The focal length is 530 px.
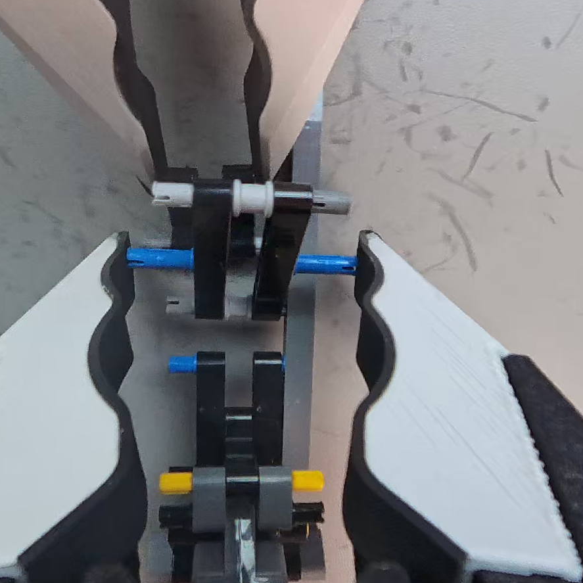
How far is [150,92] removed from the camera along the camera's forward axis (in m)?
0.116

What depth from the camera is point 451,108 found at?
0.525 ft

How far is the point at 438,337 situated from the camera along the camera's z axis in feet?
0.325

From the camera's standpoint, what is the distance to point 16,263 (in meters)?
0.152

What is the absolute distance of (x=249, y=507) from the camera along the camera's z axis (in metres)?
0.129

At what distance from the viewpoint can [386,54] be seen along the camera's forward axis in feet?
0.508

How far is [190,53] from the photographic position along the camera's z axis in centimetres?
14.8
